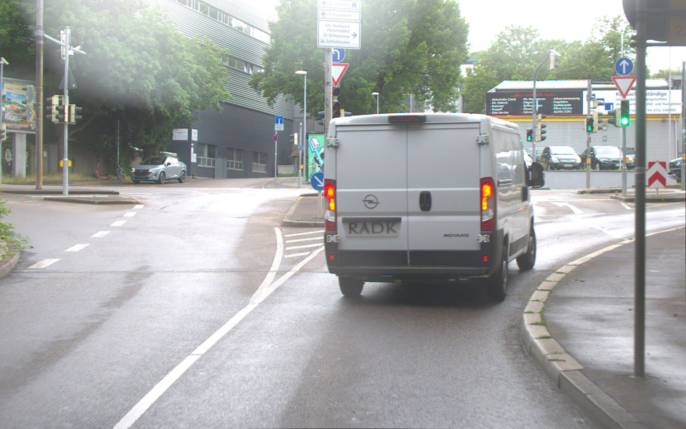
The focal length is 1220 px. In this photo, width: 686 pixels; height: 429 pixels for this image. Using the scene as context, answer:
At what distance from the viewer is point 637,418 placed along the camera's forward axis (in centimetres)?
742

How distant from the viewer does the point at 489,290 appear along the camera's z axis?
14.2 m

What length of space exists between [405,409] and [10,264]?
10.7m

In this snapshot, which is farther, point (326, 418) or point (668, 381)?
point (668, 381)

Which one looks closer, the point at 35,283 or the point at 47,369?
the point at 47,369

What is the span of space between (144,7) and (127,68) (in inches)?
275

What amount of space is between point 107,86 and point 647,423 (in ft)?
209

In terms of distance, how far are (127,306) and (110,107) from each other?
58.0 meters

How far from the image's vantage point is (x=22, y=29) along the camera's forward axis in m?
67.0

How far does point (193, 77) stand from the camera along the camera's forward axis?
74.7 m

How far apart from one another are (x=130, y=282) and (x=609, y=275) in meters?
6.41

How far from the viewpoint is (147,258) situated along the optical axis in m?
19.8

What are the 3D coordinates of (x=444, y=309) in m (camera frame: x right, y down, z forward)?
(1.17, 1.11, 13.77)

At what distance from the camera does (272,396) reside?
8.69 metres

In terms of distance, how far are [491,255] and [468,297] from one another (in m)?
0.51

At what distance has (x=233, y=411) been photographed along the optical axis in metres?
8.24

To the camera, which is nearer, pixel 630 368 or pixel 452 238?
pixel 630 368

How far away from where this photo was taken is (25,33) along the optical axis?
220 ft

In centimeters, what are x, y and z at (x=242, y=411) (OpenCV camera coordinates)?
(-66, 134, 822)

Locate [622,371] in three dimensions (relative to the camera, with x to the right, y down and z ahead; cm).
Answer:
(210, 120, 914)

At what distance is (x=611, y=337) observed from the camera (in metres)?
11.0

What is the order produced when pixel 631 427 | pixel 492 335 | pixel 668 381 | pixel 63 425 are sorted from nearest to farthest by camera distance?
pixel 631 427 < pixel 63 425 < pixel 668 381 < pixel 492 335

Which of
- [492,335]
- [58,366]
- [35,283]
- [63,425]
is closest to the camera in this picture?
[63,425]
